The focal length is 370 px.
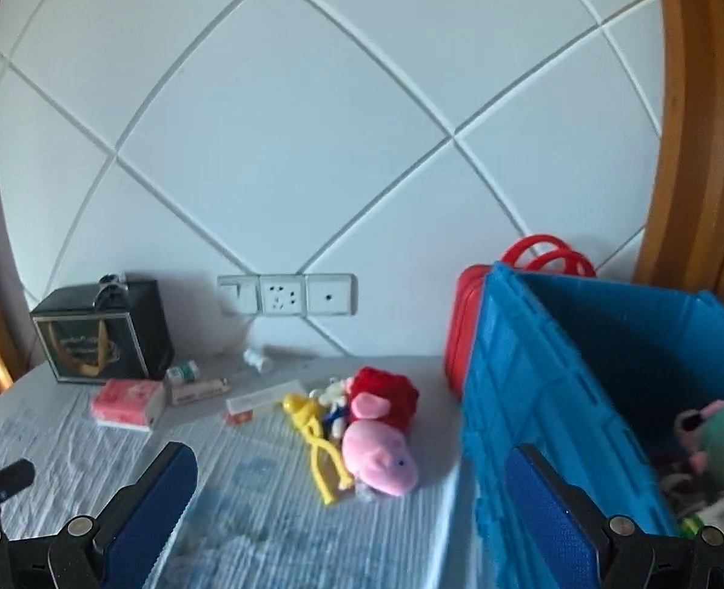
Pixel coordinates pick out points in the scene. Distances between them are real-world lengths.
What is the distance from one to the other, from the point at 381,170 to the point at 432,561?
1.781ft

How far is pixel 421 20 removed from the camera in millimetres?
460

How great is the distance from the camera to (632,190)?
0.58 metres

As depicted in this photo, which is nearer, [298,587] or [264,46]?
[298,587]

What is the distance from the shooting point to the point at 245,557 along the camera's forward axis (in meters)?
0.33

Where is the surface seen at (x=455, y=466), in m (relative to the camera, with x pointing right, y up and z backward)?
(0.130, -0.233, -0.465)

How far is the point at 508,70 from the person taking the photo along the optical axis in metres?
0.49

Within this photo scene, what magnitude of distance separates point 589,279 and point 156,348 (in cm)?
68.9

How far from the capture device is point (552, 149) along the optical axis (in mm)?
552

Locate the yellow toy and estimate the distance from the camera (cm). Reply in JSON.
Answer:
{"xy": [318, 450], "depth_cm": 47.5}

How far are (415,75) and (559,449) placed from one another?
1.732 feet

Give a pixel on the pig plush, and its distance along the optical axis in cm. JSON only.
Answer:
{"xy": [376, 456], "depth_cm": 40.9}

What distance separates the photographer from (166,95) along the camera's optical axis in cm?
48.4

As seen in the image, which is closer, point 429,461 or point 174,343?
point 429,461

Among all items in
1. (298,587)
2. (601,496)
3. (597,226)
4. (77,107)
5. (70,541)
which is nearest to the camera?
(70,541)

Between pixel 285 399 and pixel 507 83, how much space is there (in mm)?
611

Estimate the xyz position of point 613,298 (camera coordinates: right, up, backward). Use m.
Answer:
(0.324, 0.004, -0.405)

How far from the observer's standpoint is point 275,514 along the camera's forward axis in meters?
0.39

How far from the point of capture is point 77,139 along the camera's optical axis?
0.49m
